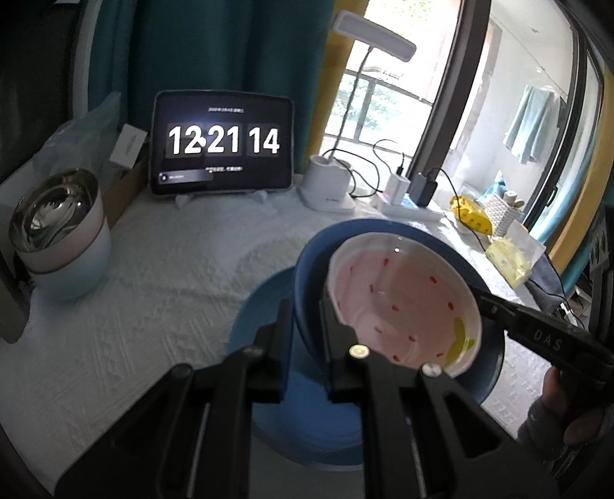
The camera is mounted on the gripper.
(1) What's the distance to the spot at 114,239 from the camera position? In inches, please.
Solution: ~9in
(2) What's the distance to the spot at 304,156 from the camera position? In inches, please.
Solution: ~18in
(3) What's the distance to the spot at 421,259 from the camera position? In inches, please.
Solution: ~7in
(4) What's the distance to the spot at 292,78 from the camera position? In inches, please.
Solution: ~13in
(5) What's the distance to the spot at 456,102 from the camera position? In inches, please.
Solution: ~18in
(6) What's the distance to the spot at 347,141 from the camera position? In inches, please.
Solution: ~76in
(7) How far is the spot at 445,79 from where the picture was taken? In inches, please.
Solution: ~17in
